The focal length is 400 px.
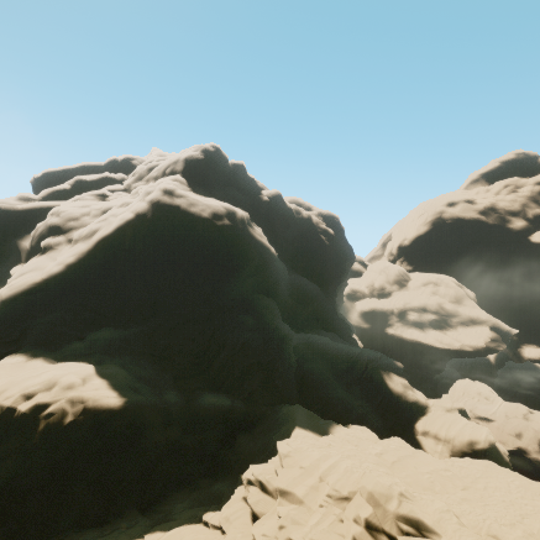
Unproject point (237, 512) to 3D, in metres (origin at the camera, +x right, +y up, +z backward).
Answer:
(-1.38, -10.56, -17.00)

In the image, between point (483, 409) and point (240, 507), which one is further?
point (483, 409)

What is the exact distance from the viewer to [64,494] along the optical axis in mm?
19067

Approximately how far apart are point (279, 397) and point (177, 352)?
355 inches

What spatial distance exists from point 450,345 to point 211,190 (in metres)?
50.3

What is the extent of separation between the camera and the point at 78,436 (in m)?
19.9

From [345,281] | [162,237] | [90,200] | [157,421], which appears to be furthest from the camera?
[345,281]

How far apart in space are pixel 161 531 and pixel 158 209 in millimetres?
25868

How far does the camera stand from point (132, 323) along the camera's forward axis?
3220 centimetres

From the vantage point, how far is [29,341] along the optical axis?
26810 millimetres

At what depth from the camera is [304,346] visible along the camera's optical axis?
3981 cm

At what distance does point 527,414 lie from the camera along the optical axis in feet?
168

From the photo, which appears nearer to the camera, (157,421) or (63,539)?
(63,539)

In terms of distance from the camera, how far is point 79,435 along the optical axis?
19994mm

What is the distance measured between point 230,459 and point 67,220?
26953 mm

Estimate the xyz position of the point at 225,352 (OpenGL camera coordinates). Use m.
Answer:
(-3.52, -6.68, -31.65)

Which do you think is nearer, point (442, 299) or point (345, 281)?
point (345, 281)

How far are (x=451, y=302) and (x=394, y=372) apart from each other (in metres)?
43.0

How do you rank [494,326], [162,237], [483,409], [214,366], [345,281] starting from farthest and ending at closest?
[494,326]
[345,281]
[483,409]
[162,237]
[214,366]

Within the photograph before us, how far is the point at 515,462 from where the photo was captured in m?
46.2

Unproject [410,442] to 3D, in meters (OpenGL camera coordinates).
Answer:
(12.76, -15.67, -34.92)

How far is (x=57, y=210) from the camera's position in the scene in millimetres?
39766

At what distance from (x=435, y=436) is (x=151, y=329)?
86.4ft
